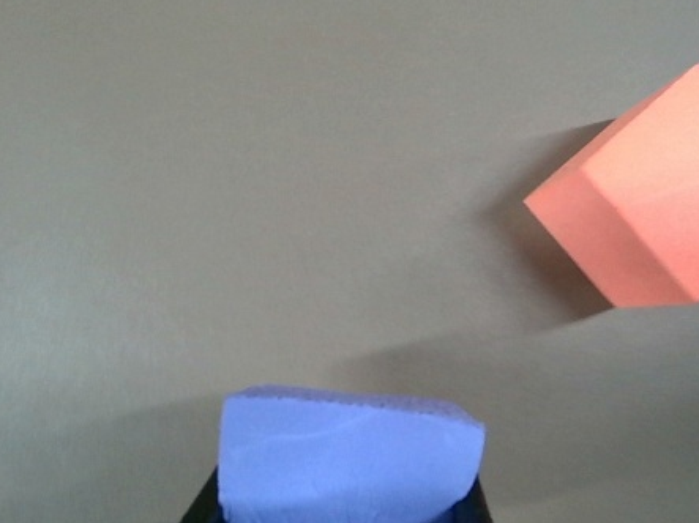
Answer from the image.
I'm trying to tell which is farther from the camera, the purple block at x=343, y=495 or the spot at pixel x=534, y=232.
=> the spot at pixel x=534, y=232
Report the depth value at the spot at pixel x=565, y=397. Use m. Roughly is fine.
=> roughly 0.25 metres
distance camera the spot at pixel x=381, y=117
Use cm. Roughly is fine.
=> roughly 26 centimetres
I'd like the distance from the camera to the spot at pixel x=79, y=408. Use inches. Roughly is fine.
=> roughly 10 inches
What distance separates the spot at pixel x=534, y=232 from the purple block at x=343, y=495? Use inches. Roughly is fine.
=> roughly 6 inches
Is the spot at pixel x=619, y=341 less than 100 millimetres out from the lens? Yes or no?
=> no
